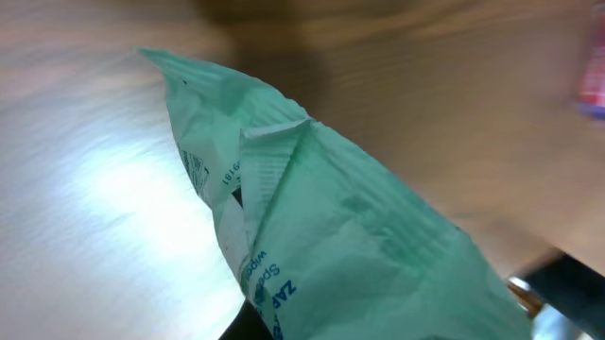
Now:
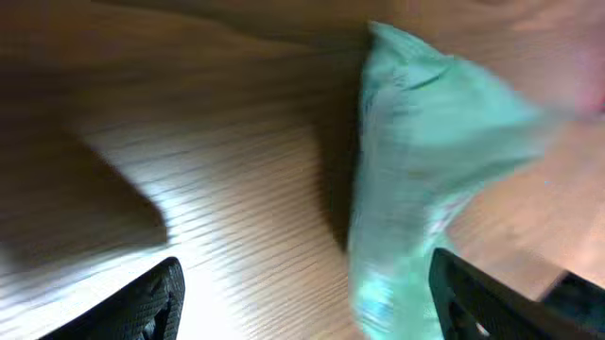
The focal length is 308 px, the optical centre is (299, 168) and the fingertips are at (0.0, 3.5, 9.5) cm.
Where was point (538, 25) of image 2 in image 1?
[447, 29]
